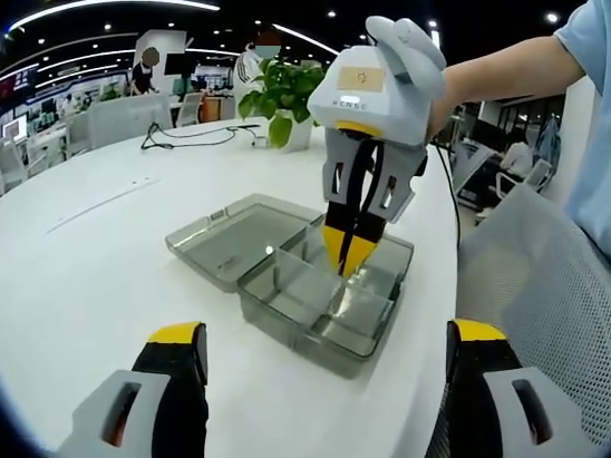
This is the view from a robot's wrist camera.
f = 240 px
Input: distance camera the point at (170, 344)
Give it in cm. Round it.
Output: approximately 8 centimeters
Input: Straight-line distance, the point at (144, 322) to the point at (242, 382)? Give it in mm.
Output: approximately 108 millimeters
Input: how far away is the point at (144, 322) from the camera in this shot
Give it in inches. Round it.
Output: approximately 7 inches
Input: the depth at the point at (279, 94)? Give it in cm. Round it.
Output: approximately 59 centimeters
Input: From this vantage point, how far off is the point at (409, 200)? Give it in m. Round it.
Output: approximately 0.17 meters
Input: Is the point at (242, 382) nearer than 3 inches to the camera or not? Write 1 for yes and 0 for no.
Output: 0
